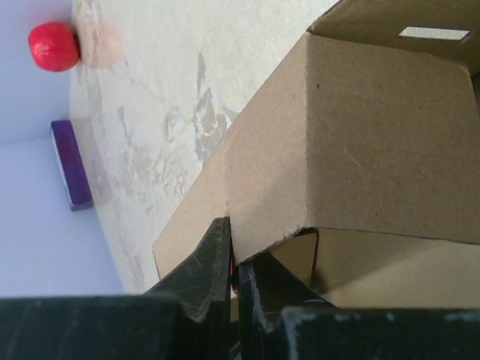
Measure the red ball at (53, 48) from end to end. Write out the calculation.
True span ≈ 7.4 cm
Edges: (47, 23), (59, 71)
Span in the image = √((59 − 47)² + (71 − 23)²) = 49 px
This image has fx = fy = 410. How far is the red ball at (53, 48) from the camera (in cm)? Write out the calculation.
Depth = focal length × true span ÷ span in the image = 410 × 7.4 ÷ 49 = 61.9 cm
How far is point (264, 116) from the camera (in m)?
0.11
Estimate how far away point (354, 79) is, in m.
0.10
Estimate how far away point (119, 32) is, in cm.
47.7
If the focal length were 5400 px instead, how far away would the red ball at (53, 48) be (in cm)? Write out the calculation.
Depth = focal length × true span ÷ span in the image = 5400 × 7.4 ÷ 49 = 815.5 cm
